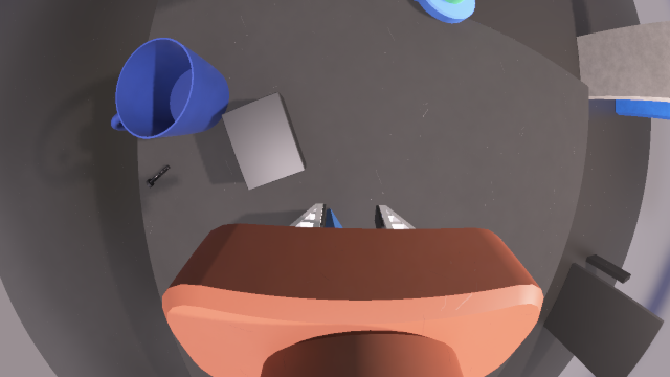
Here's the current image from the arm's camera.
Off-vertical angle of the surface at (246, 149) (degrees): 90
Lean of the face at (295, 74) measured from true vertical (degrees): 90
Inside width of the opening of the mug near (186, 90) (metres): 0.087
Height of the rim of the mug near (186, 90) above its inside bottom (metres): 0.099
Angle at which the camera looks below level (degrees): 76
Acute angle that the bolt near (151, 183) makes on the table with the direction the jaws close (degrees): 31
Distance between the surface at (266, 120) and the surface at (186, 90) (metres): 0.129
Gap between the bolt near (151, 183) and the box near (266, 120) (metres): 0.107
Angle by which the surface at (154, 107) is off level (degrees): 88
